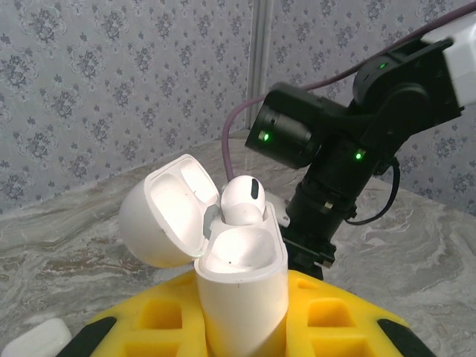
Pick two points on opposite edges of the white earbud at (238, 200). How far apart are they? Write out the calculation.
Actual size ≈ 1.4 cm
Edge pixels: (221, 200), (265, 200)
Size in pixels = 265 - 221 = 44 px
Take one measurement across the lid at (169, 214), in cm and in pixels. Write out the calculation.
Actual size ≈ 2.0 cm
Edge pixels: (147, 175), (195, 258)
Size in pixels = √((195 - 147)² + (258 - 175)²) = 96 px
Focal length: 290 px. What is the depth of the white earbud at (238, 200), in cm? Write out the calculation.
Depth = focal length × actual size / size in pixels = 290 × 1.4 / 44 = 9.2 cm
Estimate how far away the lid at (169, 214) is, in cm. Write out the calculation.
Depth = focal length × actual size / size in pixels = 290 × 2.0 / 96 = 6.0 cm
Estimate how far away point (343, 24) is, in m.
0.697
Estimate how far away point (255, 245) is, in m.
0.072
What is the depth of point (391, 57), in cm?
23.7
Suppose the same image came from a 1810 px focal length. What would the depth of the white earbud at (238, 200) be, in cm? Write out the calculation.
Depth = focal length × actual size / size in pixels = 1810 × 1.4 / 44 = 57.6 cm
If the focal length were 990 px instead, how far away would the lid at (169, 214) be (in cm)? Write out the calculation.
Depth = focal length × actual size / size in pixels = 990 × 2.0 / 96 = 20.6 cm
